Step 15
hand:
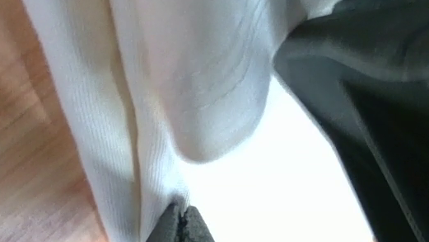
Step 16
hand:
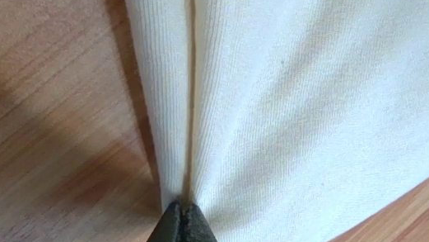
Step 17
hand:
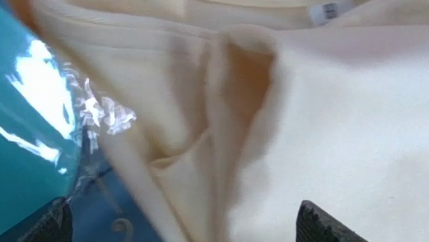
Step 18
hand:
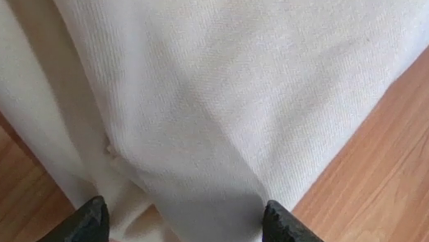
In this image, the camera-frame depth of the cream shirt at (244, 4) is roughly 154 mm.
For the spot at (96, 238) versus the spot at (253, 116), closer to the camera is the spot at (96, 238).
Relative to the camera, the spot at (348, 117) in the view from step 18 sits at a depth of 179 mm.
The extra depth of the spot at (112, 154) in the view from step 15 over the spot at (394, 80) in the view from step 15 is 36 mm.
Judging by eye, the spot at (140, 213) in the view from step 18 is 153 mm from the camera.
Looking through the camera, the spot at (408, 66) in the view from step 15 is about 81 mm away.
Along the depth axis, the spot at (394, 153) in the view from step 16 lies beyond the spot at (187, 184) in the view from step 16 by 80 mm.
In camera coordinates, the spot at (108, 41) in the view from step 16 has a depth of 104 mm.
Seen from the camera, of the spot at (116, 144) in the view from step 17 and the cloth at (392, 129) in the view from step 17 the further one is the cloth at (392, 129) in the view from step 17.
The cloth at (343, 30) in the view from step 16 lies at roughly 150 mm from the camera.
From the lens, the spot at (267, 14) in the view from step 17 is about 213 mm away.
